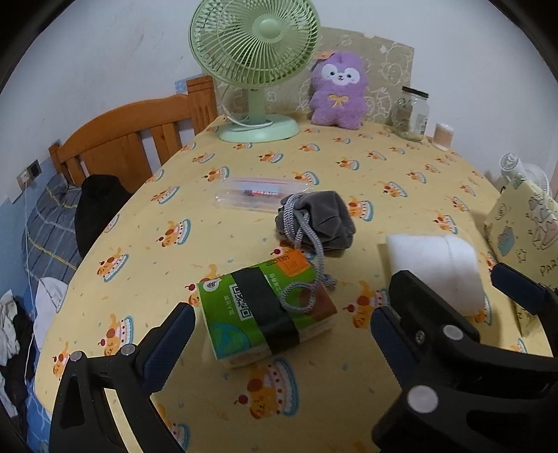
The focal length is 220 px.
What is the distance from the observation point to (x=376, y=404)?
0.301 ft

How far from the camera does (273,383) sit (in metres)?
0.106

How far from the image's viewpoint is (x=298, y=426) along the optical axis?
87mm

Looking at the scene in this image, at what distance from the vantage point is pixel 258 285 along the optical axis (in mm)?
125

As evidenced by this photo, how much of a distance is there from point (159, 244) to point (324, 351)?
0.174 metres

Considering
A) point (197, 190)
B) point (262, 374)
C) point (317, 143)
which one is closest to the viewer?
point (262, 374)

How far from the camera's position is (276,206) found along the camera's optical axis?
21.5 cm

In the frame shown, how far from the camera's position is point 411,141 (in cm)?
43.0

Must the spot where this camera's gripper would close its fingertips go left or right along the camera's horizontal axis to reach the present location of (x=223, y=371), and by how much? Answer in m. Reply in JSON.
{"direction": "left", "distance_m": 0.035}

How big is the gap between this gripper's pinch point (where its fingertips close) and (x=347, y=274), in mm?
61

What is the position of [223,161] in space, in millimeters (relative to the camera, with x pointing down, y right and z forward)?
(-128, -90, 309)

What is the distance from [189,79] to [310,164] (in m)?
0.498

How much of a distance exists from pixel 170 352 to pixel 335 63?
1.951 feet

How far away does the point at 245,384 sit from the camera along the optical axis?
106mm

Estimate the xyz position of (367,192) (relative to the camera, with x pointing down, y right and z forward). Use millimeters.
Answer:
(-63, 106, 244)

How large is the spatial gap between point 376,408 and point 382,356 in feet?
0.117

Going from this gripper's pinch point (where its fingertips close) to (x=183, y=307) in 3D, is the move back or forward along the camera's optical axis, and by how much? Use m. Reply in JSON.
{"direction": "back", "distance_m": 0.029}

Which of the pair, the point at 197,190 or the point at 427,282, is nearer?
the point at 427,282

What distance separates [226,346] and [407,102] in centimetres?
58.6

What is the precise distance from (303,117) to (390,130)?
24.3 centimetres

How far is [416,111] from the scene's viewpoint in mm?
373

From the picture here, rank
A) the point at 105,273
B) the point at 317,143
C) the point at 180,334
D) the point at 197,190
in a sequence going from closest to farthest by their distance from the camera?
the point at 180,334
the point at 105,273
the point at 197,190
the point at 317,143

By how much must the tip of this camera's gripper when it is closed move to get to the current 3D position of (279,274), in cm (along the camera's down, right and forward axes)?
(-1.6, -0.1, 0.0)

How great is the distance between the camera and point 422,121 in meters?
0.385

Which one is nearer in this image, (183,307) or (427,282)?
(183,307)

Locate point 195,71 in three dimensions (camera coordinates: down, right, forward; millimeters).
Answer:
(-493, -246, 427)

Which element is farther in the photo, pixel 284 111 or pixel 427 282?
pixel 284 111
